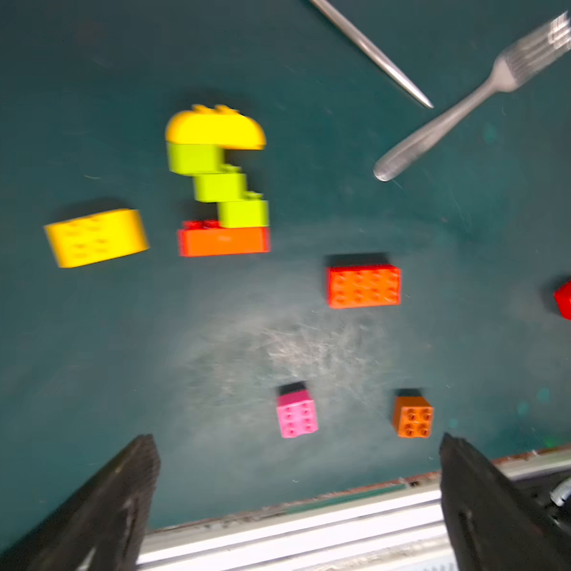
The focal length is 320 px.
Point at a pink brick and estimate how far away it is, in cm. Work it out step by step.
Position in the image: (296, 412)
Endpoints: (279, 417), (315, 410)
Size in pixels = sqrt((315 - 279)^2 + (417 - 410)^2) = 37 px
Physical size: about 3.4 cm
Depth = focal length * physical size / size in pixels = 320 * 3.4 / 37 = 29.4 cm
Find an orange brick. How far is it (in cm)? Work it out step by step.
Position in the image: (413, 416)
Endpoints: (393, 417), (432, 417)
Size in pixels = 432 - 393 = 39 px
Physical size: about 3.9 cm
Depth = focal length * physical size / size in pixels = 320 * 3.9 / 39 = 32.0 cm
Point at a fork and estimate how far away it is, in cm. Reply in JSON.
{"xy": [476, 96], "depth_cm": 28.8}
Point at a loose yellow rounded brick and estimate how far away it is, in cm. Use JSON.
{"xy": [96, 238], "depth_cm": 24.7}
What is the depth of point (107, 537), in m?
0.069
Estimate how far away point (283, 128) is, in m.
0.272
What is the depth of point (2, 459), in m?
0.289
